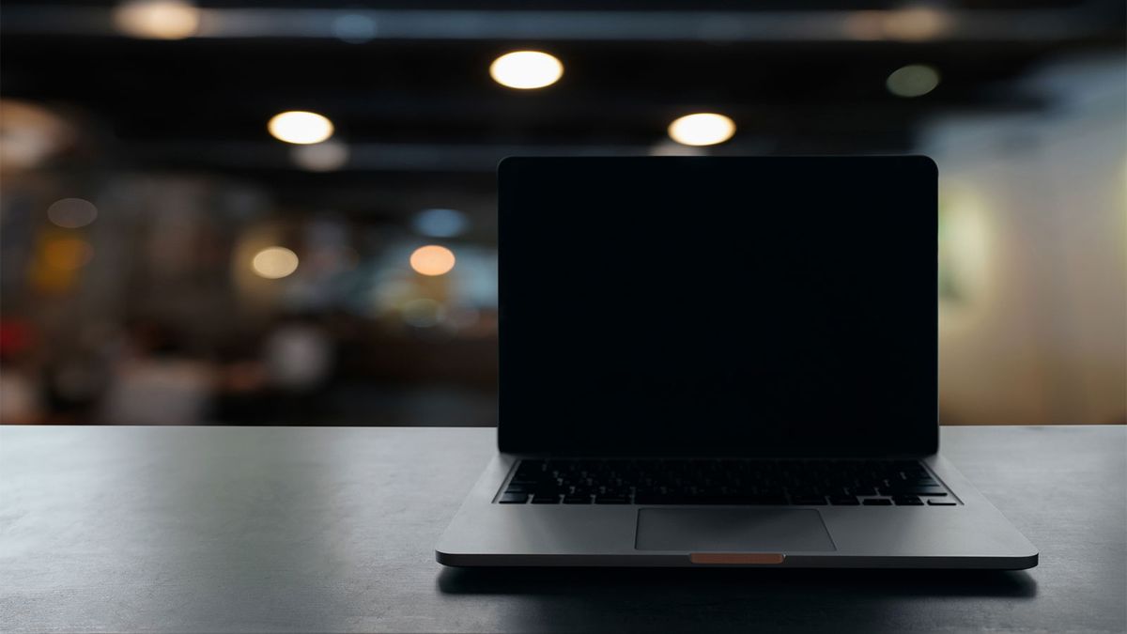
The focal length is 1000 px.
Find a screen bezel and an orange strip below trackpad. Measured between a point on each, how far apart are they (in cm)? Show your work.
Screen bezel: at (575, 169), depth ~ 72.2 cm
Orange strip below trackpad: at (736, 557), depth ~ 50.3 cm
Difference across the image ~ 24.1 cm
Depth difference = 72.2 - 50.3 = 21.9 cm
Distance = sqrt(difference across the image**2 + depth difference**2) = sqrt(24.1**2 + 21.9**2) = 32.6 cm
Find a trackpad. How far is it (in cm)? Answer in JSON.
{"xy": [732, 531], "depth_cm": 53.5}
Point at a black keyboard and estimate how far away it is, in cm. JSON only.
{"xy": [720, 483], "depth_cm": 61.2}
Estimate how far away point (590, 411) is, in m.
0.703
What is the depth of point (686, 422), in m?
0.703
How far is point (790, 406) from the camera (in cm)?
69.6
